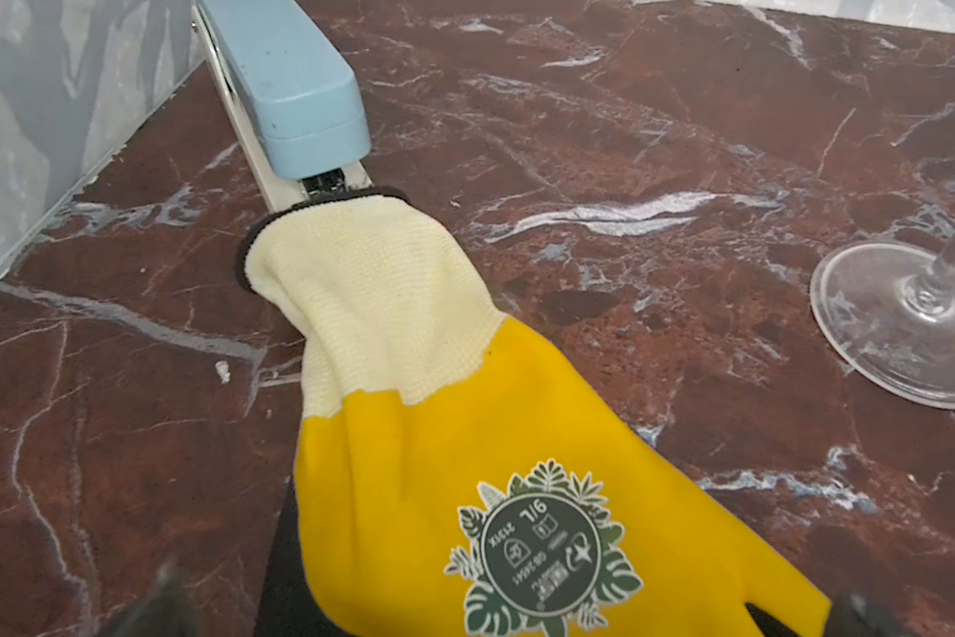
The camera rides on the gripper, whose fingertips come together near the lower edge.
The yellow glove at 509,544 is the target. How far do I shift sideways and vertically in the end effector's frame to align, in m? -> right: 0.001, down: 0.034
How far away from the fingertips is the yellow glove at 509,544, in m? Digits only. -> 0.055
